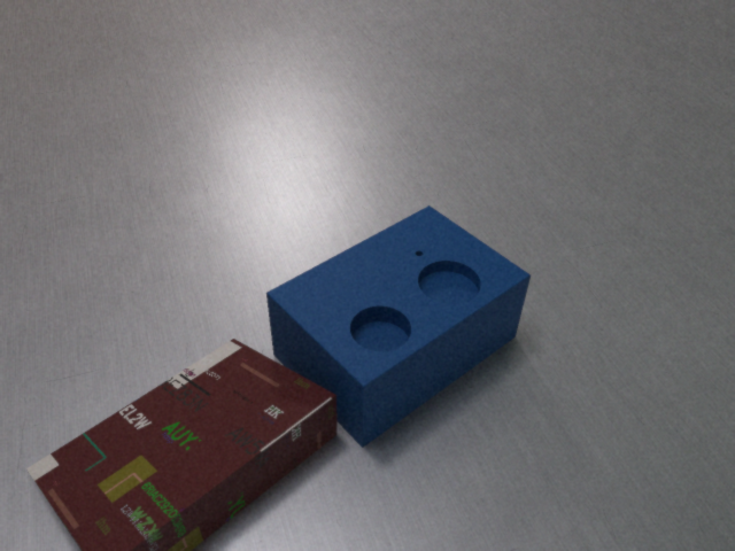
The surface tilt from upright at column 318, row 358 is 0°.
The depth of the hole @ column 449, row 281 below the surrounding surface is 1.0 centimeters.
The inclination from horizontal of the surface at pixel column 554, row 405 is 0°.
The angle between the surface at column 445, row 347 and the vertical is 0°.
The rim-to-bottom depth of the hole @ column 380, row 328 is 1.4 centimeters.
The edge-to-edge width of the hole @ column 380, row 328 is 3.6 centimeters.
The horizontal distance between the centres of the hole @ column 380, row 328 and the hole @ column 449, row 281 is 5.9 centimeters.
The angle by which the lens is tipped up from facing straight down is 47°.
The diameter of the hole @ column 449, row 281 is 3.9 centimeters.
